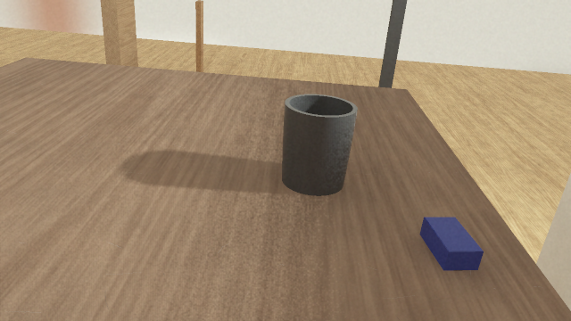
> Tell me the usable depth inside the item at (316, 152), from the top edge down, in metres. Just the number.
0.07
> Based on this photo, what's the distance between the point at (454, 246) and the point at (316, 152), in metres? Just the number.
0.14
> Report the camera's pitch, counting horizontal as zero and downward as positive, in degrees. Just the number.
25
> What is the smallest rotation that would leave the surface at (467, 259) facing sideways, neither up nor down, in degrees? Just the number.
0
